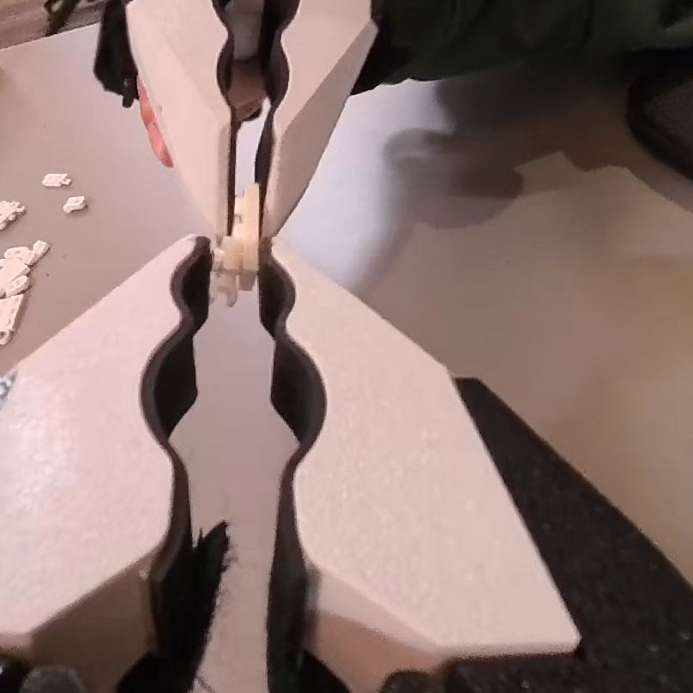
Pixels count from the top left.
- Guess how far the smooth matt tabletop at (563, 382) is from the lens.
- approximately 238 millimeters
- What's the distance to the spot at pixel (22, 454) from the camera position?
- approximately 78 millimeters
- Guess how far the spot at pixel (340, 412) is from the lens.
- approximately 91 millimeters
